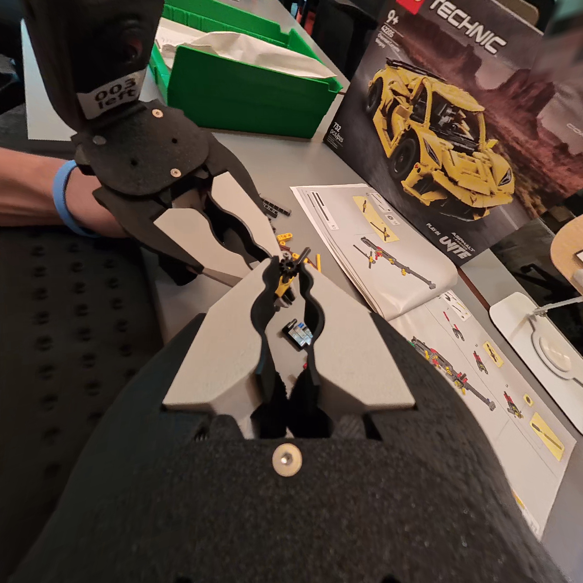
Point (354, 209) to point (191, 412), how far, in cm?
They're about 44.3 cm apart.
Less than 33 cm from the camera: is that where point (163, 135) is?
Yes
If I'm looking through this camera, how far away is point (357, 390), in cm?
The depth is 6.7 cm.
